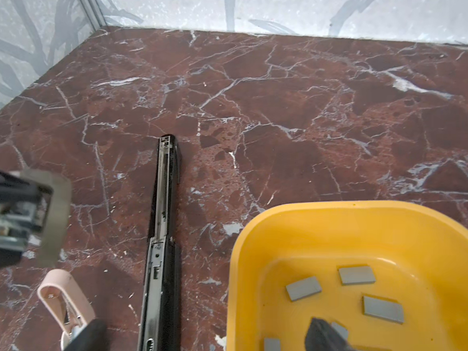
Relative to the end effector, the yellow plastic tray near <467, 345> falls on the right.
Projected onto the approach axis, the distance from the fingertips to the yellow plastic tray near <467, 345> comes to 5.0 cm.
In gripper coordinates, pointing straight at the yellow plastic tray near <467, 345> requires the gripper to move down.
